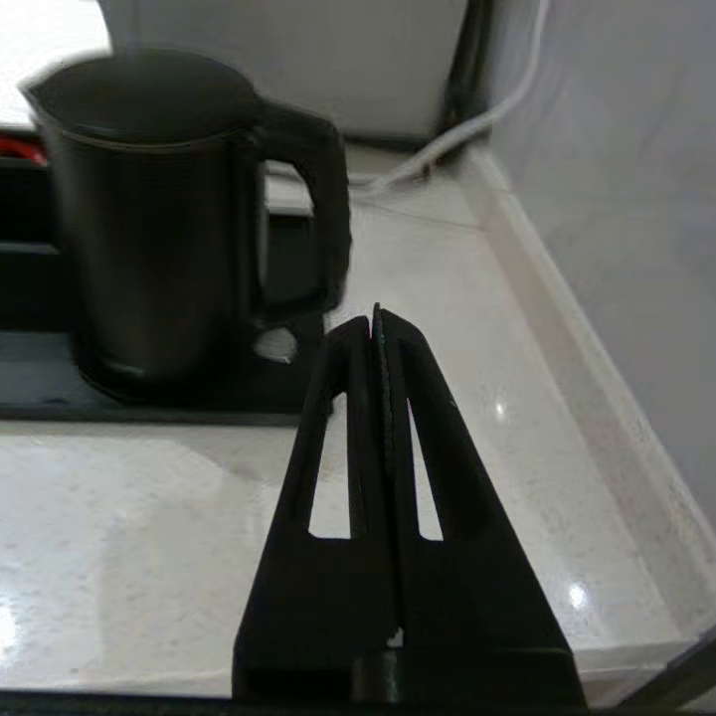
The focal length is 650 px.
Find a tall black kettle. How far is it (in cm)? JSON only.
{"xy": [160, 127], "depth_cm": 29.3}
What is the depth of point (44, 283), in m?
0.428
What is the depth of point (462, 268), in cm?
55.8
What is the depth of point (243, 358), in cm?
42.9
